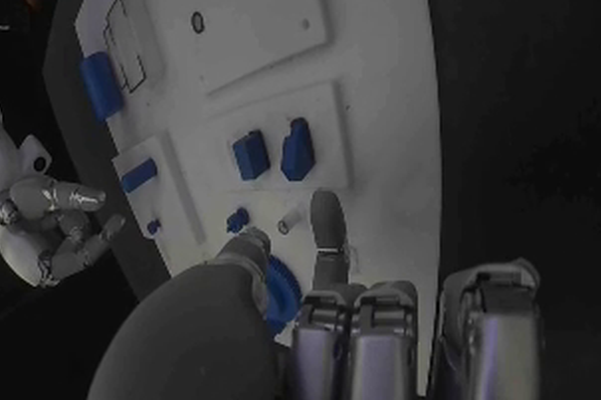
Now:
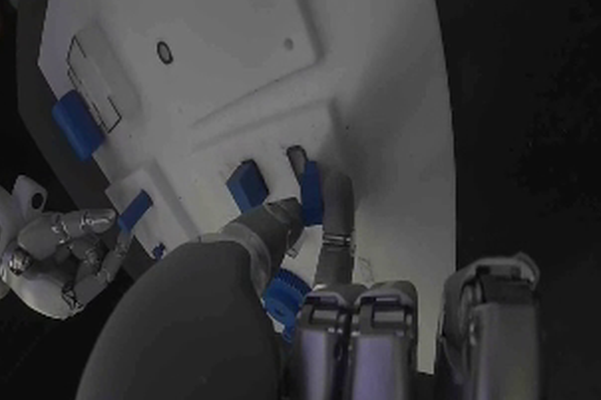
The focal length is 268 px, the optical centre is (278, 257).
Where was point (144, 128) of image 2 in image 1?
[163, 96]
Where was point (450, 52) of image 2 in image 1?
[440, 50]
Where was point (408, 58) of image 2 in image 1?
[404, 50]
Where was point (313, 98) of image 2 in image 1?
[320, 78]
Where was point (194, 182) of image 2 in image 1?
[200, 155]
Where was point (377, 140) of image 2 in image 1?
[372, 123]
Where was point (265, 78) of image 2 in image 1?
[282, 54]
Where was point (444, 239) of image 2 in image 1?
[429, 231]
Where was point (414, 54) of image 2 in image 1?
[410, 47]
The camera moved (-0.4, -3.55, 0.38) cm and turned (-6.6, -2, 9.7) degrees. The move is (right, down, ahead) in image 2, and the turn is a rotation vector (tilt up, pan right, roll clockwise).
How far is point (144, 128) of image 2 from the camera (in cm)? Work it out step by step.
Match in image 1: (163, 96)
Lens distortion: too large to triangulate
Depth by eye ≈ 20.4 cm
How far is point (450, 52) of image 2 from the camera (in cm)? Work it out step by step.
Match in image 1: (440, 50)
Lens distortion: too large to triangulate
Depth by eye ≈ 8.2 cm
